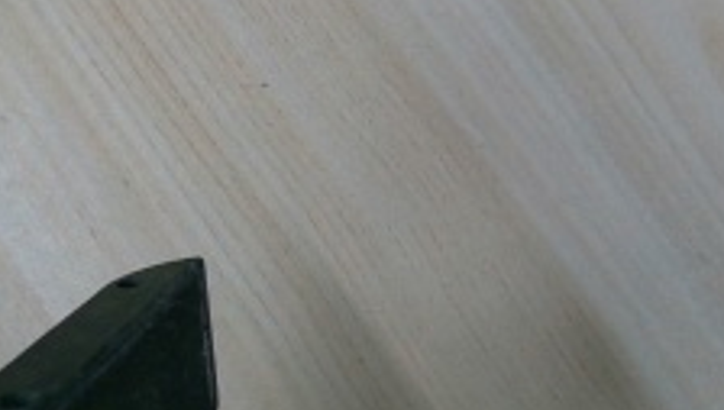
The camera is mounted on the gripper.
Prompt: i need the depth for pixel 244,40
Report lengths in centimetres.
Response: 13.8cm

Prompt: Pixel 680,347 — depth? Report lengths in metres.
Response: 0.123m

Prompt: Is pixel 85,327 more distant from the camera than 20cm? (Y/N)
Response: N

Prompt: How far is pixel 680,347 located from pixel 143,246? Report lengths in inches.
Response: 3.9in

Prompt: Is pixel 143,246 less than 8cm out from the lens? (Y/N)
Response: N

